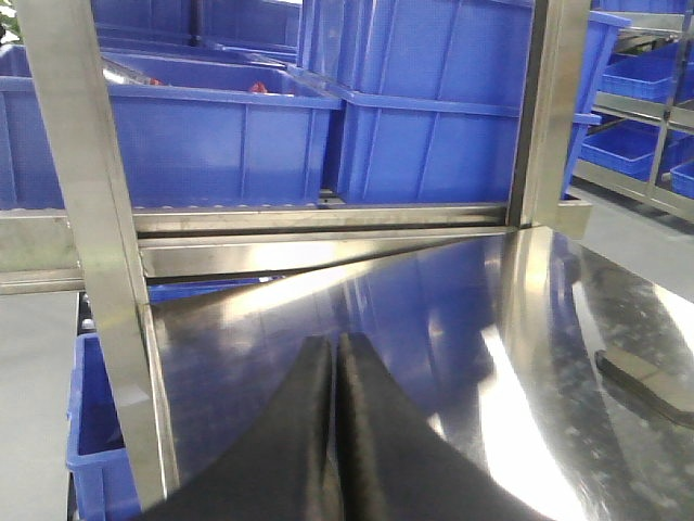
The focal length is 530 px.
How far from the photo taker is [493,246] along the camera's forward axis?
2.561 feet

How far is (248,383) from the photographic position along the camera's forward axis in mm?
512

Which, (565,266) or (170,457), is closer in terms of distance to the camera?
(170,457)

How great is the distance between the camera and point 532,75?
754mm

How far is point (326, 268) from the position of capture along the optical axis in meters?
0.740

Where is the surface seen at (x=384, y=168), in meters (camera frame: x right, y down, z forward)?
(0.078, -0.103, 0.817)

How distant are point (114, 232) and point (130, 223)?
0.065ft

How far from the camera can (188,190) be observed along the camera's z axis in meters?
0.761

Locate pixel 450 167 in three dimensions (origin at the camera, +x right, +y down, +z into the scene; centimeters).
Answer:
(18.8, -11.0, 86.0)

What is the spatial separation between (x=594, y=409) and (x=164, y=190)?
0.582m

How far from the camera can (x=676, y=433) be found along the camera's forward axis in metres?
0.453

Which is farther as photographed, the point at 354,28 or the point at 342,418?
the point at 354,28

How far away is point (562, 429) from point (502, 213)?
463mm

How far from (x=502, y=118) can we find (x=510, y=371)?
46.5 cm

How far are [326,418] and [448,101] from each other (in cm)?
76.3

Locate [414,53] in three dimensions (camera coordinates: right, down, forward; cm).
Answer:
(11.5, -25.9, 76.1)

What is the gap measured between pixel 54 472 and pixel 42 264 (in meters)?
0.978

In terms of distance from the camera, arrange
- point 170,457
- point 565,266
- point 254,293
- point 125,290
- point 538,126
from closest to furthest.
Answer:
point 170,457 → point 125,290 → point 254,293 → point 565,266 → point 538,126

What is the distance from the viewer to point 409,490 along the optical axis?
0.065m

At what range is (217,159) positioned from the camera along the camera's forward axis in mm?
755

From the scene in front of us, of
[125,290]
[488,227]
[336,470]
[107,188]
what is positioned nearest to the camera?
[336,470]

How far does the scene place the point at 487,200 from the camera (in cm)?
91.4

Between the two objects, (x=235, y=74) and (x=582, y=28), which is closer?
(x=582, y=28)
